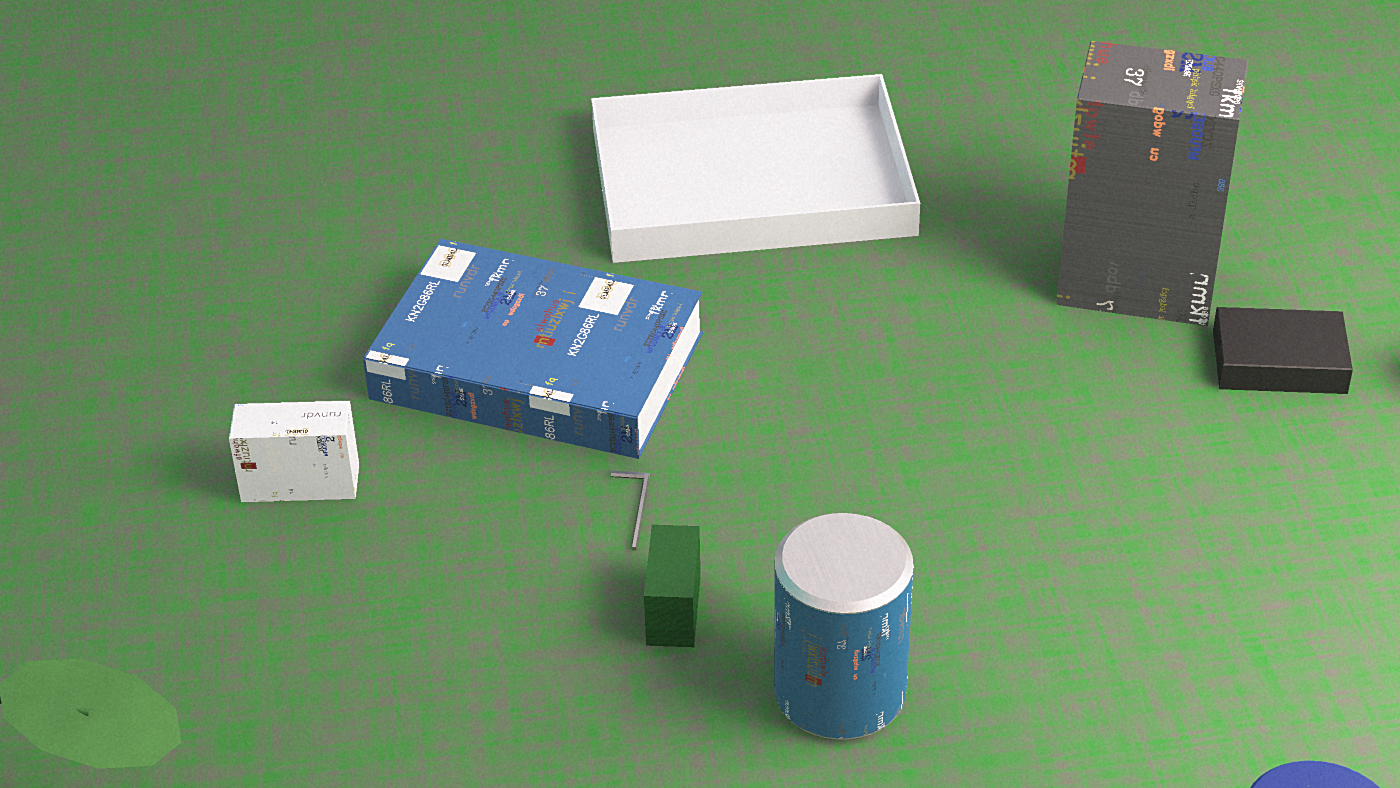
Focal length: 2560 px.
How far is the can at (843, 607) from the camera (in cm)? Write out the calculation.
True size ≈ 12.6 cm
Edge pixels: (843, 513), (843, 738)
Apparent size = 738 - 513 = 225 px
Distance from the camera = focal length * true size / apparent size = 2560 * 12.6 / 225 = 143.4 cm
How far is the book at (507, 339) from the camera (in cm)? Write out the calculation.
True size ≈ 18.9 cm
Edge pixels: (391, 314), (680, 377)
Apparent size = sqrt((680 - 391)^2 + (377 - 314)^2) = 296 px
Distance from the camera = focal length * true size / apparent size = 2560 * 18.9 / 296 = 163.5 cm
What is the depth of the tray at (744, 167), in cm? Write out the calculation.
True size ≈ 21.3 cm
Edge pixels: (601, 180), (905, 153)
Apparent size = sqrt((905 - 601)^2 + (180 - 153)^2) = 305 px
Distance from the camera = focal length * true size / apparent size = 2560 * 21.3 / 305 = 178.8 cm
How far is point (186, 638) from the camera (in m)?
1.475
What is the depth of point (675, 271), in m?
1.714
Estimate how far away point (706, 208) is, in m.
1.759
